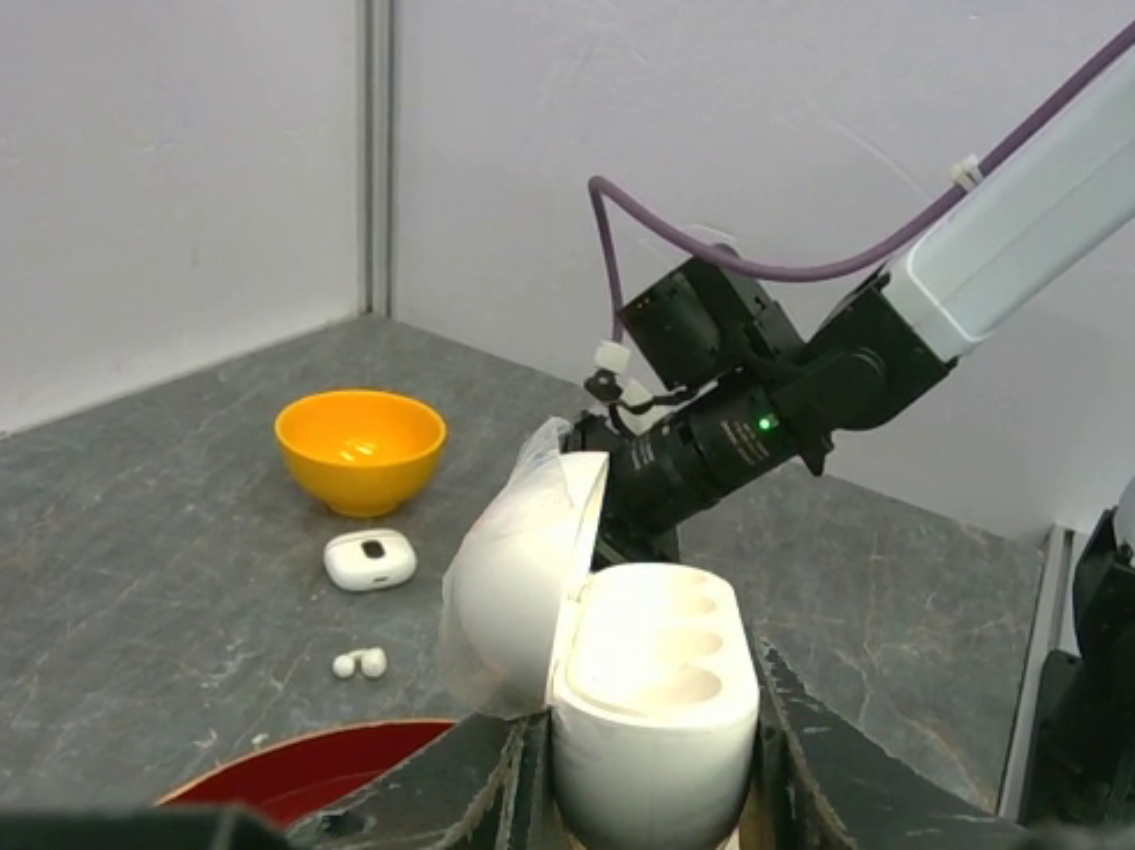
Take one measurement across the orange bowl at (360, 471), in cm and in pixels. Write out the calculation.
Physical span ≈ 9.9 cm
Edges: (283, 453), (441, 453)
Apparent span = 441 - 283 = 158 px
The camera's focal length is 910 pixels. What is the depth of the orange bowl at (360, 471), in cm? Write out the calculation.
Distance from the camera = focal length * physical span / apparent span = 910 * 9.9 / 158 = 57.0 cm
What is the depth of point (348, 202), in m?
0.910
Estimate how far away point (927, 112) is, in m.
0.696
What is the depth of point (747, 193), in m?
0.779
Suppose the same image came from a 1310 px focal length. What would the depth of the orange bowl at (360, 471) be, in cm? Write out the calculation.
Distance from the camera = focal length * physical span / apparent span = 1310 * 9.9 / 158 = 82.1 cm
